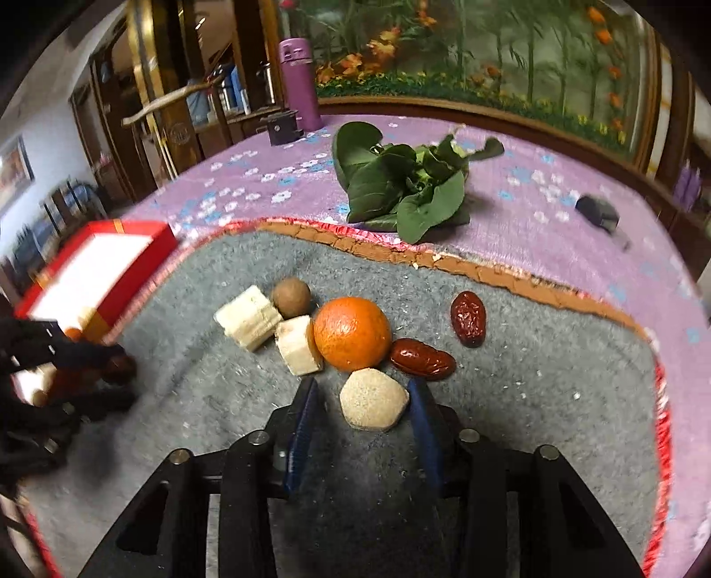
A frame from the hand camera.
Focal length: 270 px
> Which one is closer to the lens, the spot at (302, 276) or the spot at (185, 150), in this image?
spot at (302, 276)
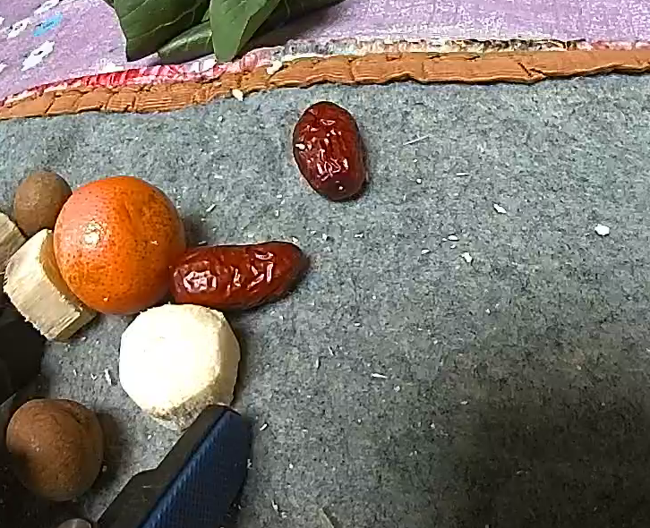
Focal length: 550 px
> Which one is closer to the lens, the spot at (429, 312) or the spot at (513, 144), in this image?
spot at (429, 312)
